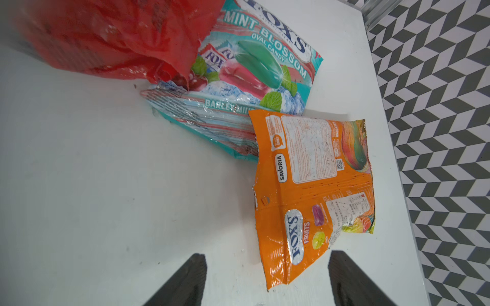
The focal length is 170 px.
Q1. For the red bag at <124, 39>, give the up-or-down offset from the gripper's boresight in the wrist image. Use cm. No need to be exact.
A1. 10cm up

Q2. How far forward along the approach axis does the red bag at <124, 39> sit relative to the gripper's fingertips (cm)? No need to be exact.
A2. 5cm

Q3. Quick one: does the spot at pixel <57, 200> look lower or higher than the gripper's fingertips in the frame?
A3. higher

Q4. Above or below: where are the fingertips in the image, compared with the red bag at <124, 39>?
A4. below

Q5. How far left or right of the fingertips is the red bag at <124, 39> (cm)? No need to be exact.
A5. 8cm left

